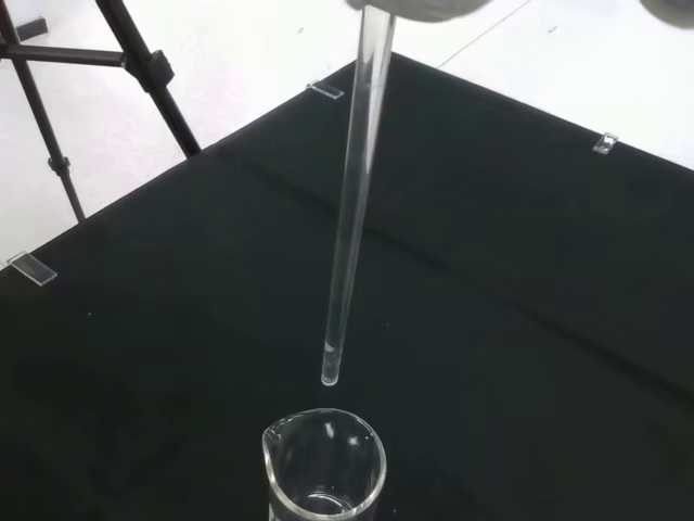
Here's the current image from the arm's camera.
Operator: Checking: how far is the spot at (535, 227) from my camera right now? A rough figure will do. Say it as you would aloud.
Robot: six hundred ninety-six millimetres
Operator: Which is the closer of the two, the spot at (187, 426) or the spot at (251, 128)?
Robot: the spot at (187, 426)
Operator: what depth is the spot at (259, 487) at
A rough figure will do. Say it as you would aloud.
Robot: four hundred sixty-four millimetres
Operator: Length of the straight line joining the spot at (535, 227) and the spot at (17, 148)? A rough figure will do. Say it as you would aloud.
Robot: one thousand six hundred sixty-two millimetres
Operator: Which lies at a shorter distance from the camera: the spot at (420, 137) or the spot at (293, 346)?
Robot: the spot at (293, 346)
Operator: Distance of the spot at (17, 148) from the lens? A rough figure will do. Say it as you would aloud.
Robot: one thousand eight hundred eighty-three millimetres
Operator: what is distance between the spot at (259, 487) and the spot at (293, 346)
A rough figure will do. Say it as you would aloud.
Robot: one hundred twenty-six millimetres
